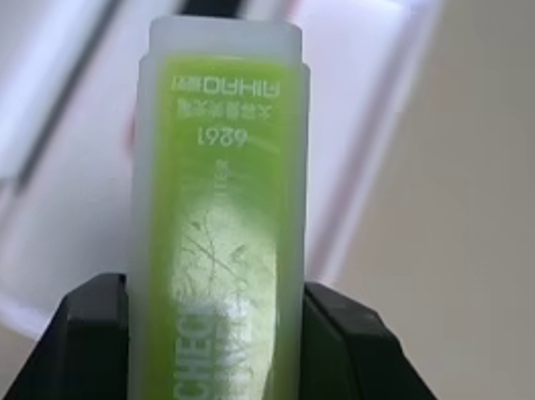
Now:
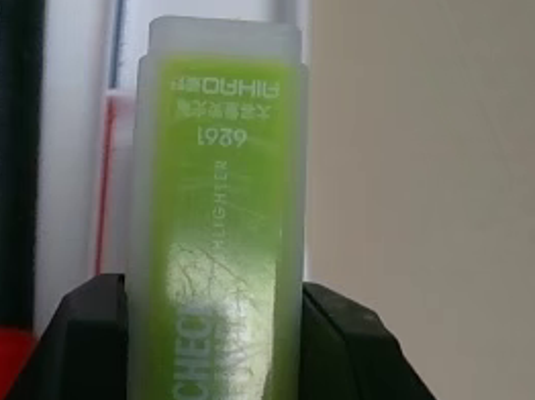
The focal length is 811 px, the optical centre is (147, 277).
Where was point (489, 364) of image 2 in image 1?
[507, 185]
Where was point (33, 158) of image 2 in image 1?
out of view
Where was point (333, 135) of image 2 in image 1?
[454, 20]
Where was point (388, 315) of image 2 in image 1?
[452, 136]
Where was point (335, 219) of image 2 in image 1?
[437, 70]
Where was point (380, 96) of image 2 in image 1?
[494, 7]
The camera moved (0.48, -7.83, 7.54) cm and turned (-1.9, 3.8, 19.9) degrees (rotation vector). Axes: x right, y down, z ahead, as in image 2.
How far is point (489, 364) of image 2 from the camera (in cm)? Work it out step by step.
Match in image 1: (507, 185)
Lens distortion: small
Without the rotation = (507, 185) rotated by (1.9, -3.8, -19.9) degrees = (392, 55)
Disparity in y = 55 - 364 = -309 px
Pixels from centre = 55 - 277 = -222 px
Depth = (focal length * move down - pixels from centre * move ahead) / disparity = (811 * (-7.83) - (-222) * 7.54) / (-309) = (-6350.13 - (-1673.88)) / (-309) = -4676.25 / (-309) = 15.1 cm
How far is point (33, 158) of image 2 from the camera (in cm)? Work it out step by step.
Match in image 1: out of view, so can't triangulate
Depth by eye ≈ 15.8 cm
